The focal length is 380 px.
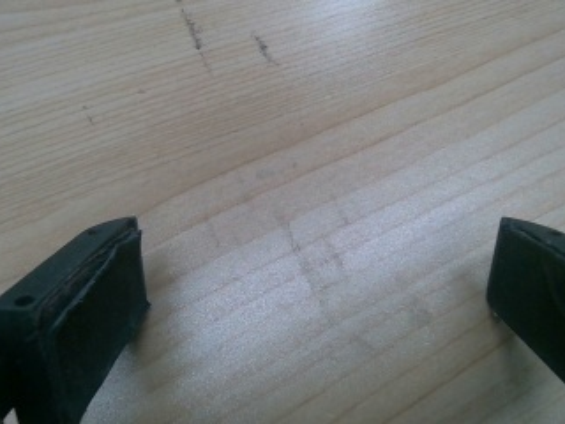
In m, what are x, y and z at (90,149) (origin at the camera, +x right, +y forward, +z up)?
(-0.060, 0.117, 0.020)

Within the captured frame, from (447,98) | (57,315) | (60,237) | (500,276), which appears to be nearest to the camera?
(57,315)

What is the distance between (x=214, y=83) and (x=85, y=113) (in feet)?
0.142

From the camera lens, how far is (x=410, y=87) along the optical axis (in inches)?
5.07

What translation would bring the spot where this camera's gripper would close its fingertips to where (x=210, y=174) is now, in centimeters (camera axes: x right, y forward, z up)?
(-2.9, 0.1, 1.8)

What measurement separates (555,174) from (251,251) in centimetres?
9.4

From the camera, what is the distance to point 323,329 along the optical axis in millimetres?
96

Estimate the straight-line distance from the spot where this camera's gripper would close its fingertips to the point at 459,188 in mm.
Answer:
46

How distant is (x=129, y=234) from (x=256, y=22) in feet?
0.326

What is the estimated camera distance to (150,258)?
10.3 centimetres

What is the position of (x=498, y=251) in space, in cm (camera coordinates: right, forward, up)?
(4.5, 8.0, -0.8)

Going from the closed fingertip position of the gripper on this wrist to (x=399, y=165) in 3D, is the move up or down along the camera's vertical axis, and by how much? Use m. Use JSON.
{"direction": "up", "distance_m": 0.021}

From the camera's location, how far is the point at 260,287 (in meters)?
0.100

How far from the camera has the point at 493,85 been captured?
0.130 metres

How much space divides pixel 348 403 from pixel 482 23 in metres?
0.139

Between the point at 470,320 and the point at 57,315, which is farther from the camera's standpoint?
the point at 470,320

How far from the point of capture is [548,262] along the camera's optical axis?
67mm

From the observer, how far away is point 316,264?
0.339 ft

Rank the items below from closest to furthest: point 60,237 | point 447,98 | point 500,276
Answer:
1. point 500,276
2. point 60,237
3. point 447,98

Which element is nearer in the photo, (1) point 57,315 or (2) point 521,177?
(1) point 57,315

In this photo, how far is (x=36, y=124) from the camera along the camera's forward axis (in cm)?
12.1

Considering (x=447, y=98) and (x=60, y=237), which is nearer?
(x=60, y=237)

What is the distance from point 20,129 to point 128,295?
0.080 meters

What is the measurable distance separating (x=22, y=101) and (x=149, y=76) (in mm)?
43

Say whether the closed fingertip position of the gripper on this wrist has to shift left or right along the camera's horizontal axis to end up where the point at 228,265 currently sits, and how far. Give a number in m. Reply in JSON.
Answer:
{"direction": "left", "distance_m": 0.022}

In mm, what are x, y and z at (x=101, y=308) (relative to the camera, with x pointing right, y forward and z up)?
(-33, 69, -18)

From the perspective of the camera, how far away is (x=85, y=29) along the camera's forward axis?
0.139 meters
